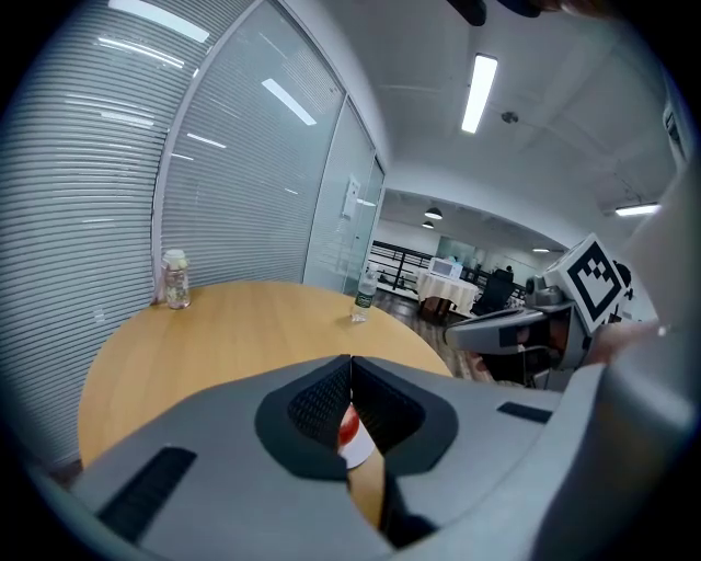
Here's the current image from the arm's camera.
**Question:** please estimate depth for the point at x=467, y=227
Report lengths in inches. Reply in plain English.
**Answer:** The point at x=467, y=227 is at a depth of 149.0 in.

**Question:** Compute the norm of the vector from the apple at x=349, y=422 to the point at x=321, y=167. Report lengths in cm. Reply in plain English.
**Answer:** Straight-line distance, the apple at x=349, y=422 to the point at x=321, y=167: 152.3 cm.

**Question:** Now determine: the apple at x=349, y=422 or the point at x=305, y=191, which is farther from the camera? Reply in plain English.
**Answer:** Of the pair the apple at x=349, y=422 and the point at x=305, y=191, the one farther out is the point at x=305, y=191.

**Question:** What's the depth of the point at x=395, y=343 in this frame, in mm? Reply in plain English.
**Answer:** The distance between the lens and the point at x=395, y=343 is 532 mm.

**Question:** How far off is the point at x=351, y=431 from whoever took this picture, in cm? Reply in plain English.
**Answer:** Relative to the camera, the point at x=351, y=431 sits at a depth of 18.7 cm.

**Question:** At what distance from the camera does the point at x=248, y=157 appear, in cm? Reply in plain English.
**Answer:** The camera is separated from the point at x=248, y=157 by 63.8 cm.

